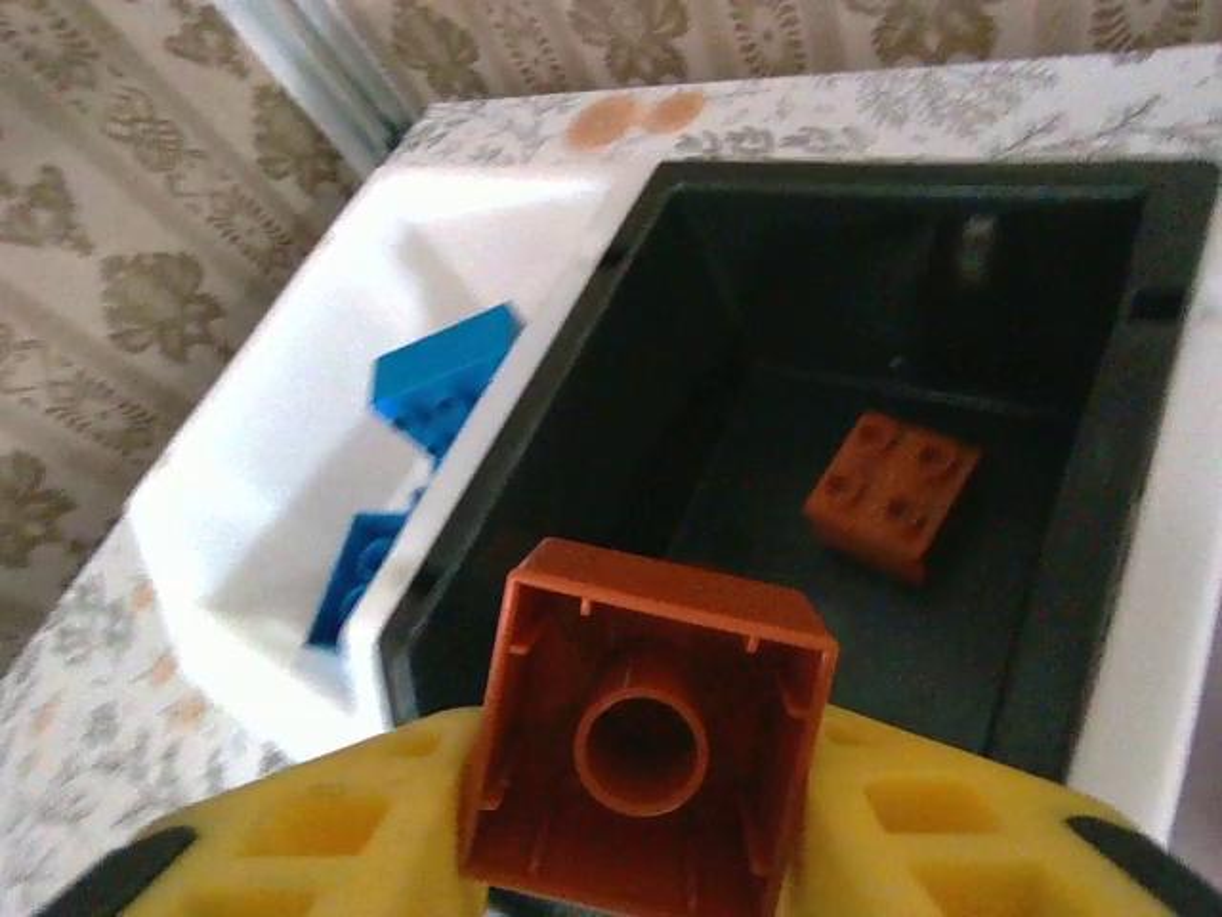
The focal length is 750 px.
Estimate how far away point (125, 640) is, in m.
0.318
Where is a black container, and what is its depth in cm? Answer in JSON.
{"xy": [995, 306], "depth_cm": 17.3}
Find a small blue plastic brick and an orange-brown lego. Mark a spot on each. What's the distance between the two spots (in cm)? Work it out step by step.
Small blue plastic brick: pixel (371, 535), depth ≈ 25.1 cm
Orange-brown lego: pixel (881, 505), depth ≈ 18.3 cm
Difference in the image plane ≈ 14.8 cm
Depth difference = 25.1 - 18.3 = 6.8 cm
Total distance = √(difference in the image plane² + depth difference²) = √(14.8² + 6.8²) = 16.3 cm
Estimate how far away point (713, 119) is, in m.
0.328
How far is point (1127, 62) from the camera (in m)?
0.248
